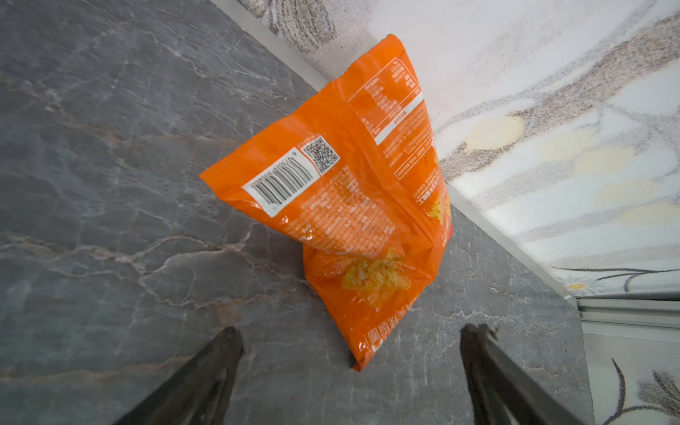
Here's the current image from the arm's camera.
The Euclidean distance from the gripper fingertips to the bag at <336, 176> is 6.8 centimeters.
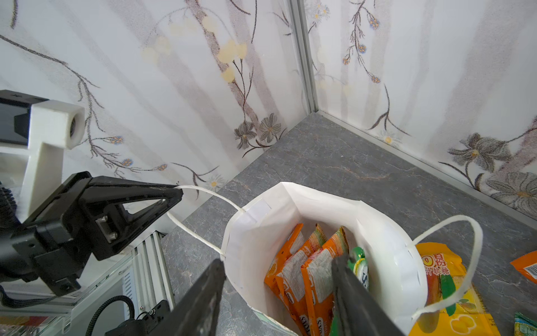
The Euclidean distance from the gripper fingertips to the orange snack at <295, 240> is 24.9 centimeters.
